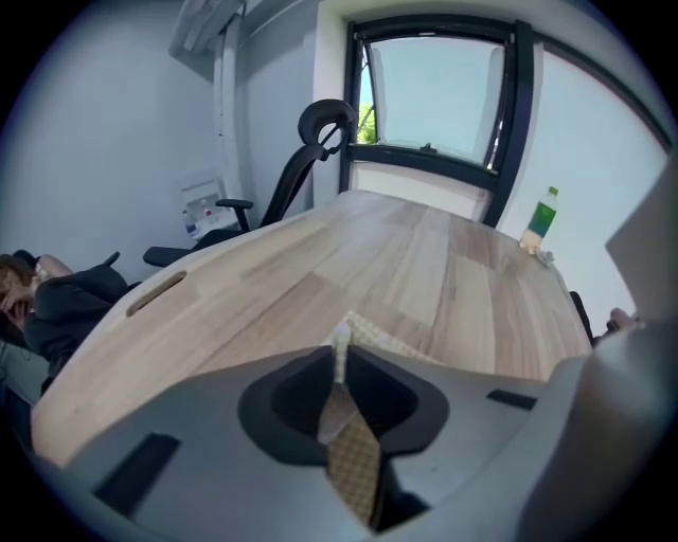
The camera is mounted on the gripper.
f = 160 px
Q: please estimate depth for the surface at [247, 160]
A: The camera is 1019 millimeters from the surface at [247, 160].
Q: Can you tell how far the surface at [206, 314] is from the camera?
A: It's roughly 141 millimeters from the lens.
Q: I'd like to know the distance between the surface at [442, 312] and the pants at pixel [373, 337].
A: ~87 millimeters
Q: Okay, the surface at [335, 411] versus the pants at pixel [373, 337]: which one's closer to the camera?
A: The surface at [335, 411] is the nearer one.
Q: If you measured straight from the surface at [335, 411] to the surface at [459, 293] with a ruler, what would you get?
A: Estimated: 195 millimeters.
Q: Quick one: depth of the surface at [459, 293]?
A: It's about 179 millimeters away.
